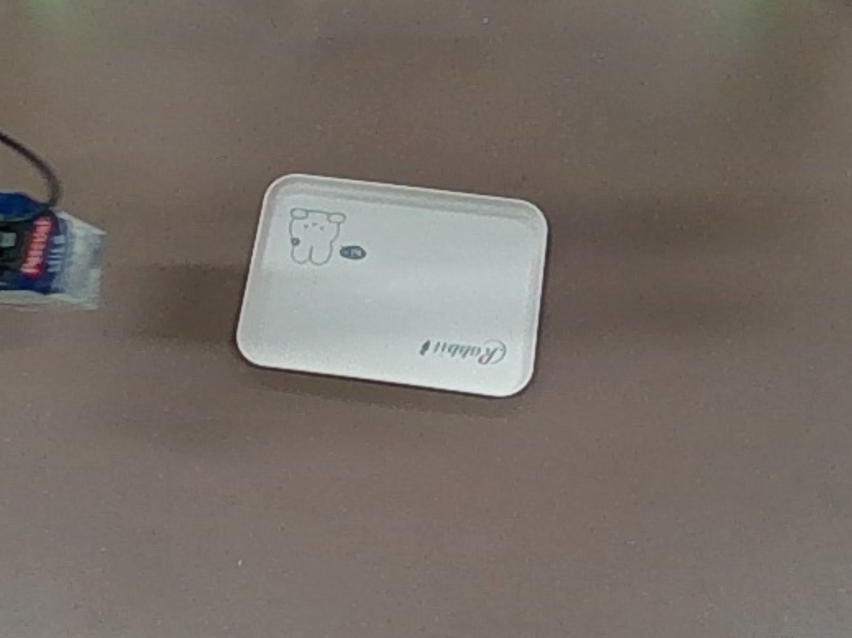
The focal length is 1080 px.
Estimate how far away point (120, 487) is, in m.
1.074
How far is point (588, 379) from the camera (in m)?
1.100
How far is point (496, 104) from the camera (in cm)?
121.9
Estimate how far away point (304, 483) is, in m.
1.071
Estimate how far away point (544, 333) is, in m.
1.115
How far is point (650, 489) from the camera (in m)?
1.059
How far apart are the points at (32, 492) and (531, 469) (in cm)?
49.5
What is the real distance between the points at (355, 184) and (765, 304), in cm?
45.0
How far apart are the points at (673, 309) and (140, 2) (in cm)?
70.7
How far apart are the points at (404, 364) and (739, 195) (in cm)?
40.8
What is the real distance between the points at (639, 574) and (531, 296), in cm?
29.8
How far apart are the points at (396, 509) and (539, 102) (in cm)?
48.3
